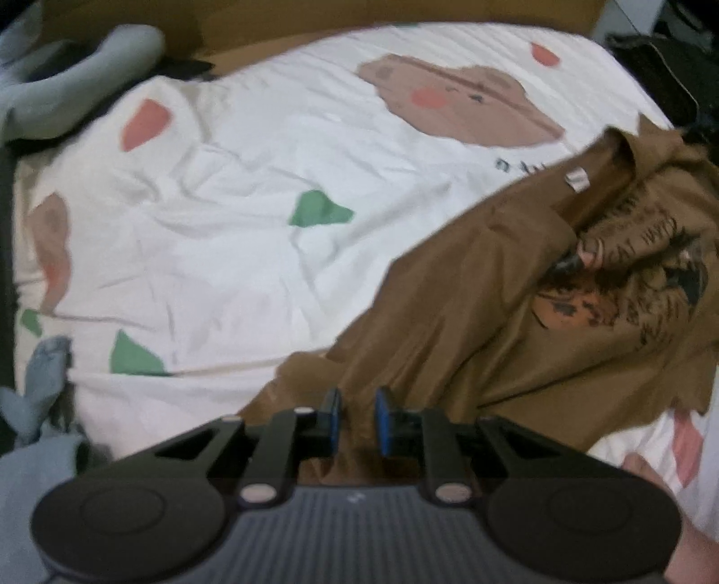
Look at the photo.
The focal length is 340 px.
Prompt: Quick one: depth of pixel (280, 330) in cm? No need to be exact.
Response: 23 cm

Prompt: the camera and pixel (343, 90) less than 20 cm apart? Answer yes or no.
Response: no

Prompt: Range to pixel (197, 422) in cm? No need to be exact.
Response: 21 cm

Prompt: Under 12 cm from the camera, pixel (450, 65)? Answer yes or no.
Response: no

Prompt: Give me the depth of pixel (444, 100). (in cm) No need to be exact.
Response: 29 cm

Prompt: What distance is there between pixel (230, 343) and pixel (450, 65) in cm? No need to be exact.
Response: 36 cm

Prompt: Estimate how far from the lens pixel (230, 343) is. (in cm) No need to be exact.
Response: 23 cm

